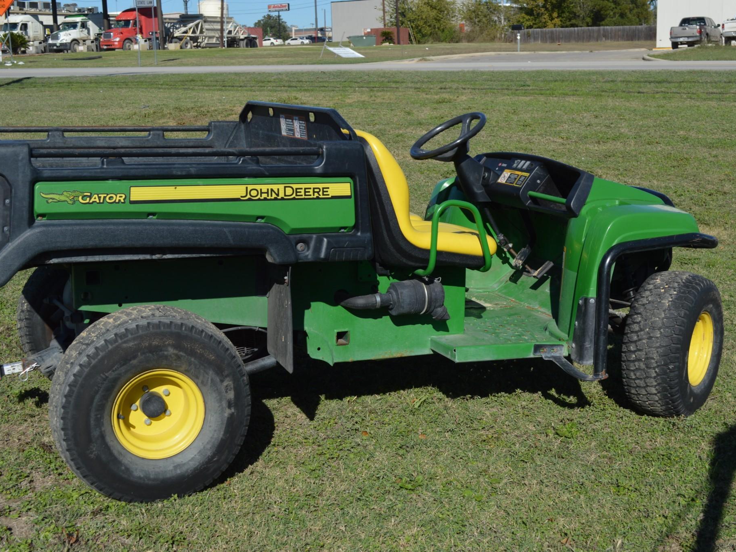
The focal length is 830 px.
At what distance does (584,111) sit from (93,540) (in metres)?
12.4

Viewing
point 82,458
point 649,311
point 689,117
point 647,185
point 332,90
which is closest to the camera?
point 82,458

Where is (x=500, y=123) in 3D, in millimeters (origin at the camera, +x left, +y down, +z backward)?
(-2107, -2424, -13234)

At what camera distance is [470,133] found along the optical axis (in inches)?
171

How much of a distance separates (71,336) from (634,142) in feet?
31.5

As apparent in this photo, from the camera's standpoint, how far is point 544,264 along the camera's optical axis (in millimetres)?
4765

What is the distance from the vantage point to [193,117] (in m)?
14.0

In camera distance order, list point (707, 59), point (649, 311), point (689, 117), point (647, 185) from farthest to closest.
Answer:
point (707, 59), point (689, 117), point (647, 185), point (649, 311)

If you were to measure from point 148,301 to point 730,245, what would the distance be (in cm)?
609

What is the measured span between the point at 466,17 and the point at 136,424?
191 ft

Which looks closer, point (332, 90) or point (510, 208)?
point (510, 208)

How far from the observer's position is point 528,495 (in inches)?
143

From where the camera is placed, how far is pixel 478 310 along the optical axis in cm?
476

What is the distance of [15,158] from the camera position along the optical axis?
10.1 feet

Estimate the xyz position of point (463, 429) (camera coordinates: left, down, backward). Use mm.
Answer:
(-486, 784, -4246)

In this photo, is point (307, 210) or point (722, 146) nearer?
point (307, 210)

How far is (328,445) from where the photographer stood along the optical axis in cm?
405

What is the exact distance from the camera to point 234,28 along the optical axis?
50.6m

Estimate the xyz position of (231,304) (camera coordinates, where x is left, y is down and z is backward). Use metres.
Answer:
(0.63, 0.13, -3.81)

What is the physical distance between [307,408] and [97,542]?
1480mm

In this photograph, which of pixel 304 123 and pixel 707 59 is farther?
pixel 707 59

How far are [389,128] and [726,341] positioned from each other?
831 cm

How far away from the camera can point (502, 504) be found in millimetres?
3557
